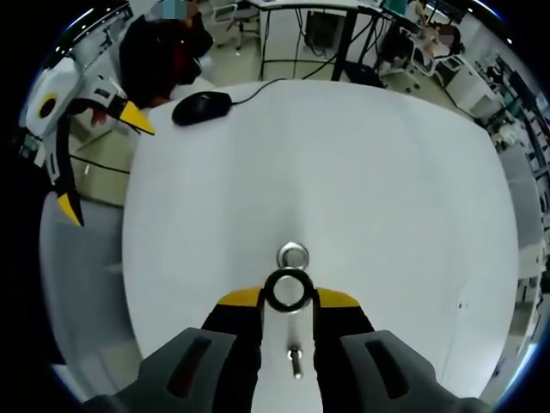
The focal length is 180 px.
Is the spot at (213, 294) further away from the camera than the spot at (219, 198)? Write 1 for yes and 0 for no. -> 0
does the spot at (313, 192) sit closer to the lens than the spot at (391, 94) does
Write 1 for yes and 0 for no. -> 1
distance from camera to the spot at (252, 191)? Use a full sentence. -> The depth at the spot at (252, 191) is 230 mm.
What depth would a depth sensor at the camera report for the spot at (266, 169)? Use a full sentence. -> In this image, the depth of the spot at (266, 169) is roughly 237 mm.
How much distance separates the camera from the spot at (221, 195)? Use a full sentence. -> The image puts the spot at (221, 195) at a depth of 228 mm.
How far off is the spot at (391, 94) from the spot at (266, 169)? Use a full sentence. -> The actual distance between the spot at (266, 169) and the spot at (391, 94) is close to 337 mm.
